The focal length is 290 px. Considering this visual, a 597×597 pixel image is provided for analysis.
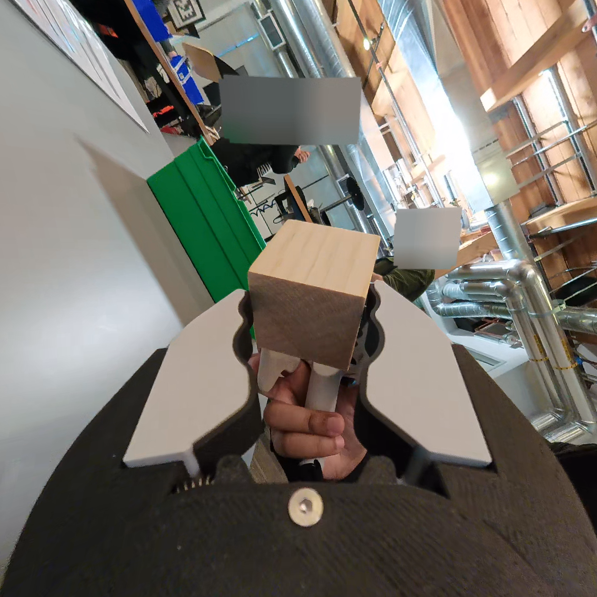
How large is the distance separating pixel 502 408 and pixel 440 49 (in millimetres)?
3252

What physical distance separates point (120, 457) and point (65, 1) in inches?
30.46

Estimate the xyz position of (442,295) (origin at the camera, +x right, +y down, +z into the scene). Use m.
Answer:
(2.123, -0.029, 4.126)

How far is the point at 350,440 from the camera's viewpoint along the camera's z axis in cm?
24.4

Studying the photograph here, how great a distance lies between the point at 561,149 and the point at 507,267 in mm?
1217

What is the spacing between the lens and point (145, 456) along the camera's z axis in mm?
62

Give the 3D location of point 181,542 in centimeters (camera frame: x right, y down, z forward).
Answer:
(-1.9, 3.9, 4.5)

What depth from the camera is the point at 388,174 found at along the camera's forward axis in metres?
4.669

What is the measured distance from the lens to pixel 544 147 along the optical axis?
2568mm

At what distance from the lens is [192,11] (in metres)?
2.793

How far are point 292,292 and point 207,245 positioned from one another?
34.5 centimetres

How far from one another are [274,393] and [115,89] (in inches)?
23.89

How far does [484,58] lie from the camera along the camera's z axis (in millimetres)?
2863

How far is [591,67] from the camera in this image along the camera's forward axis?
2.087m

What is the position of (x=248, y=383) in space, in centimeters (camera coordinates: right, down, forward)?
(-1.3, 2.3, 7.7)

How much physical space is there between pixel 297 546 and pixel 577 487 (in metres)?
0.392

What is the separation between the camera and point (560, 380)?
242.3cm

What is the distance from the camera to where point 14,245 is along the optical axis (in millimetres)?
165
